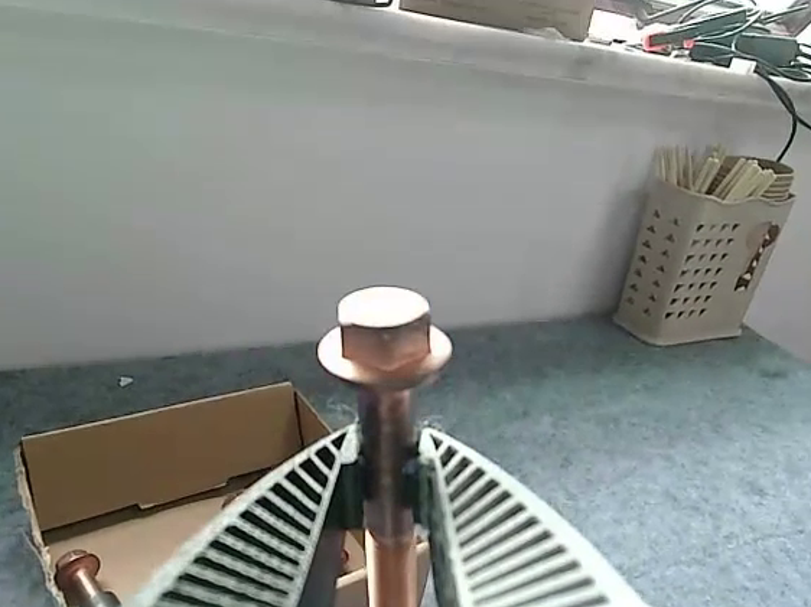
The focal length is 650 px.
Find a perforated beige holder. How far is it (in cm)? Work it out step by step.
Location: (703, 250)
Endpoints: (681, 342), (720, 200)
Span in the image = √((720 − 681)² + (342 − 200)²) = 147 px
Actual span ≈ 15.2 cm
Depth = focal length × actual span / span in the image = 650 × 15.2 / 147 = 67.2 cm
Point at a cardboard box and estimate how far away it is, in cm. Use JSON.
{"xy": [123, 488], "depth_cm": 35.5}
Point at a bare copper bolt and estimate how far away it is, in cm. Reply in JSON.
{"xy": [78, 567], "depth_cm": 30.7}
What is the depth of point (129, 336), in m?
0.50
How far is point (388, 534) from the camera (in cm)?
12.0
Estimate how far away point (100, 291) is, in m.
0.47
